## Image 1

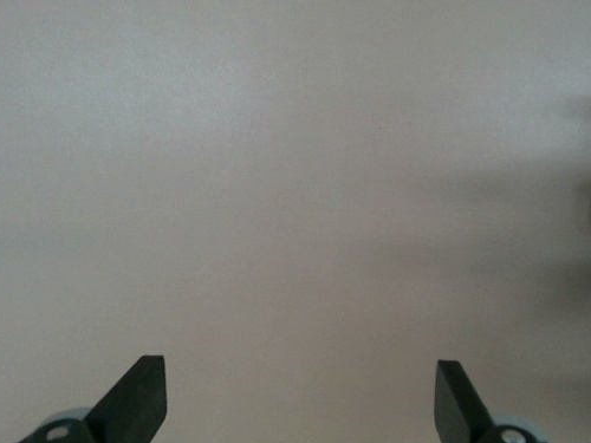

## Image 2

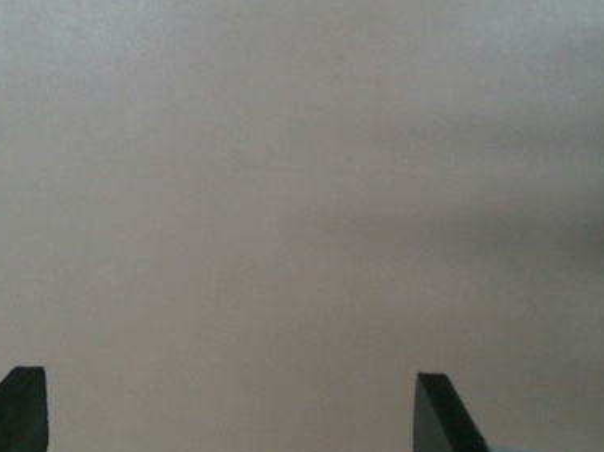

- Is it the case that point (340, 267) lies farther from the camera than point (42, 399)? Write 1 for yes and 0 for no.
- 1
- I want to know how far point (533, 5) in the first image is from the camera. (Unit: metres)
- 0.519 m
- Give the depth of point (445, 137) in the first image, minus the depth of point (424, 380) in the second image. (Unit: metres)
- 0.406 m
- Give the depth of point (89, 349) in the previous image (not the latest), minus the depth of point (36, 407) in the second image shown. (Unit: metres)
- 0.488 m
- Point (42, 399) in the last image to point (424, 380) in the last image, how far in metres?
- 0.091 m
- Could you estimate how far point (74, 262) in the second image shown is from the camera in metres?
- 0.589 m
